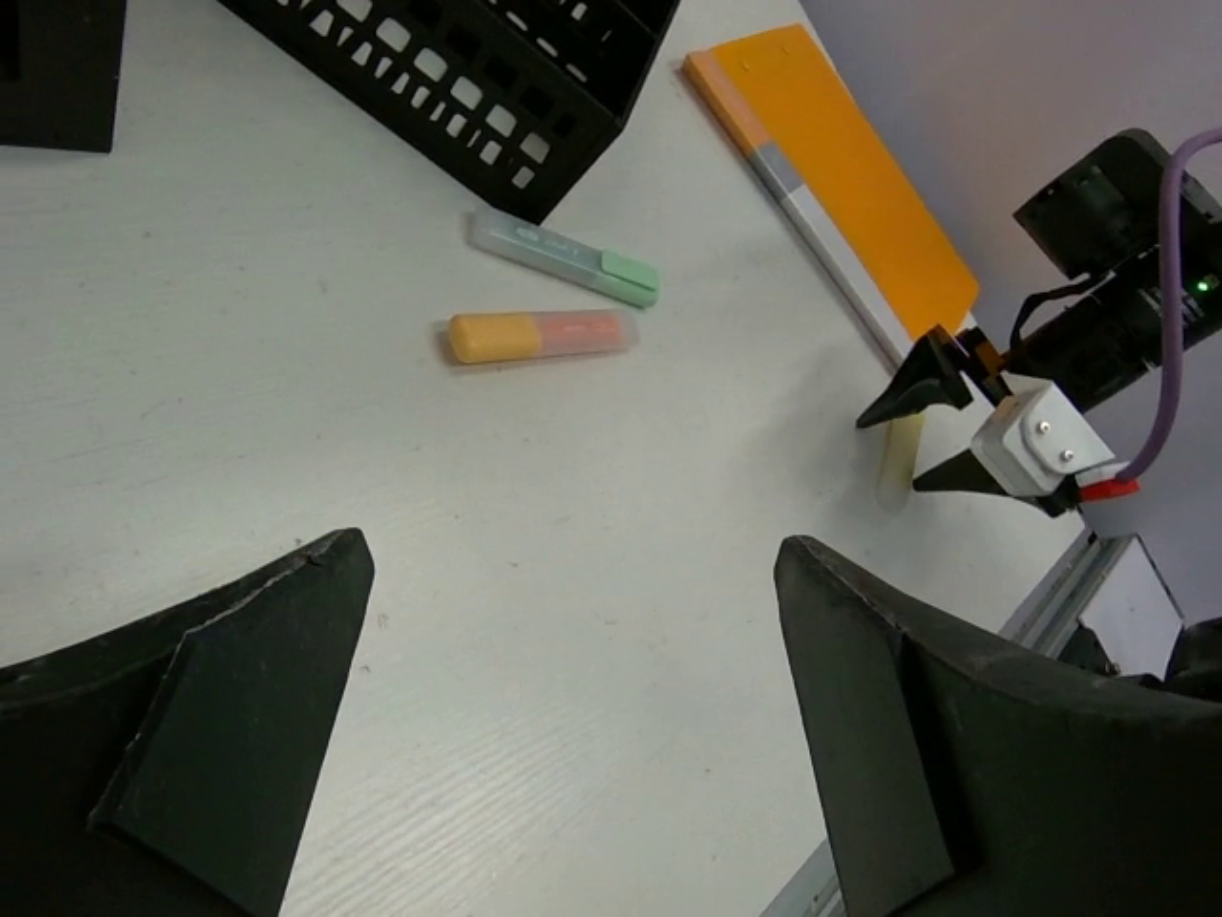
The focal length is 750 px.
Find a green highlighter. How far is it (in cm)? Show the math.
Location: (613, 276)
Edges: (473, 222), (659, 292)
Size in the image = sqrt((659 - 473)^2 + (292 - 222)^2) = 199 px
Real size: about 11.6 cm
Distance = focal length * real size / size in the image = 750 * 11.6 / 199 = 43.7 cm
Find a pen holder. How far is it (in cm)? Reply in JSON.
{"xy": [510, 90], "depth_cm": 35.3}
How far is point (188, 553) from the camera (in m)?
0.267
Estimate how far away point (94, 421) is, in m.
0.265
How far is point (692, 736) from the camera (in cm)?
36.4
